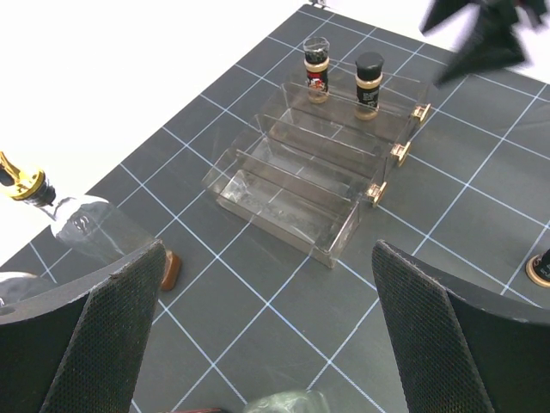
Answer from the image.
the black-capped small bottle @ (369, 64) estimated length: 101 millimetres
line length the small dark bottle @ (537, 268) to the black-capped small bottle @ (369, 64): 346 millimetres
greater camera distance (the small dark bottle @ (537, 268), the black-capped small bottle @ (369, 64)): the black-capped small bottle
the black-capped small bottle @ (369, 64) est. width: 35 millimetres
